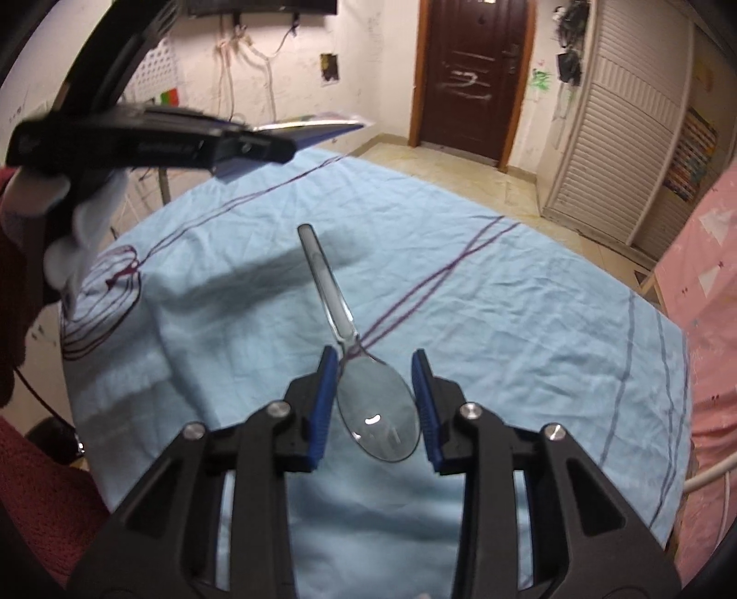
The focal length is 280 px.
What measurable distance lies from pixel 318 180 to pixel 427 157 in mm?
2181

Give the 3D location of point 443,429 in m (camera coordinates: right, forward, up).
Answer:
(0.020, 0.074, -0.040)

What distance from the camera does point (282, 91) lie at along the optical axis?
1098mm

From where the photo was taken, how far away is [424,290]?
190mm

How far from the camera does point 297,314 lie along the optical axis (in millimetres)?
172

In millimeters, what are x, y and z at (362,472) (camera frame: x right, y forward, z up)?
(-5, 112, -84)

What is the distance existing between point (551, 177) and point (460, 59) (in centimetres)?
118.8

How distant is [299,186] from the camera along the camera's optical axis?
0.915 ft

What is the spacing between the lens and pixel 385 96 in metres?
2.061

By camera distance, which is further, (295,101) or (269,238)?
(295,101)

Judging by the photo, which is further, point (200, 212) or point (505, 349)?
point (200, 212)

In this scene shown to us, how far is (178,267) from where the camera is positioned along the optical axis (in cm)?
19.7

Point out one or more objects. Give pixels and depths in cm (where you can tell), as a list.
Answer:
- cloth-covered table [530, 323]: 17.4 cm
- clear plastic spoon [378, 415]

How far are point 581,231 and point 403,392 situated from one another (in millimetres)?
2075

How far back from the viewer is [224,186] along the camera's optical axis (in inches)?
11.36

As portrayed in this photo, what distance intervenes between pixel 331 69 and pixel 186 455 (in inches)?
75.81

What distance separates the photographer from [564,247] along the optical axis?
8.88 inches

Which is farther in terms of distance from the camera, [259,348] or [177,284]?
[177,284]
